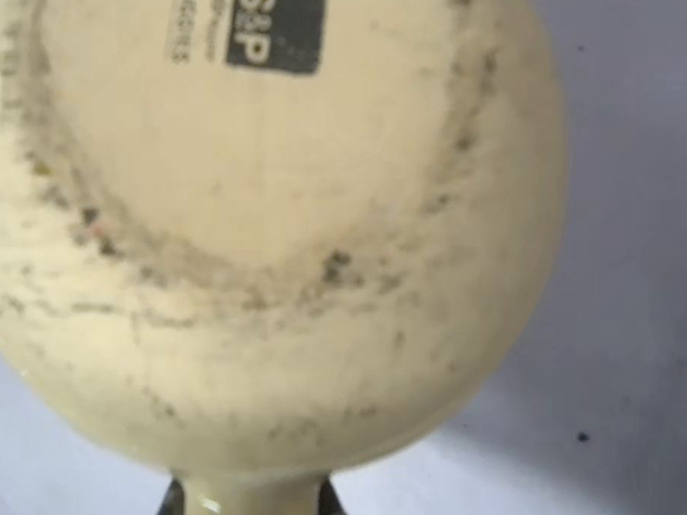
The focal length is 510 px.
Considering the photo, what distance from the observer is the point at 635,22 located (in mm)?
141

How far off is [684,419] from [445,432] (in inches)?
2.10

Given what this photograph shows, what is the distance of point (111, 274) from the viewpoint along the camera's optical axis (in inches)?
2.04

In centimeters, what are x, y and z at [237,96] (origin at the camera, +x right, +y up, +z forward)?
(-1.2, 1.7, 5.4)

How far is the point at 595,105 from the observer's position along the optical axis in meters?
0.143

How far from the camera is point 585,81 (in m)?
0.144

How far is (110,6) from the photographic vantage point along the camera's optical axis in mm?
53

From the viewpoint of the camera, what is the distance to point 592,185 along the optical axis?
144 millimetres

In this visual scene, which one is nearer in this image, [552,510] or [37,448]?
[552,510]

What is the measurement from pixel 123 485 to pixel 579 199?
0.171 meters

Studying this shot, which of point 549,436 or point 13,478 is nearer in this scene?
point 549,436

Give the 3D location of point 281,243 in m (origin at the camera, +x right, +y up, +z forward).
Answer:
(-0.007, 0.001, 0.054)

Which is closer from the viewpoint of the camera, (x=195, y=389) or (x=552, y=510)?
(x=195, y=389)

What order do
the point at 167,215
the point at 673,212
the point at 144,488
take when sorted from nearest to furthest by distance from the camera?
the point at 167,215, the point at 673,212, the point at 144,488

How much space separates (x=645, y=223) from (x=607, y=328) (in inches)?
1.02

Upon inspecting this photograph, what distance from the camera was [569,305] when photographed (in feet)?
0.482

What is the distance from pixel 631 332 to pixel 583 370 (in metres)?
0.014

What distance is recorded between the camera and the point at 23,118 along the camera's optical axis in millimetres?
53

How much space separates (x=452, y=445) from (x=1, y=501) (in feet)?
0.593

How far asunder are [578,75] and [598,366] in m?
0.069

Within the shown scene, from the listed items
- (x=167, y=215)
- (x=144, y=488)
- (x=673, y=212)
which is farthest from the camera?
(x=144, y=488)

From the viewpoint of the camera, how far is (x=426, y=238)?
0.190ft

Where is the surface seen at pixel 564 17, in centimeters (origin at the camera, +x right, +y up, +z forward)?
(5.7, 6.0, 14.4)
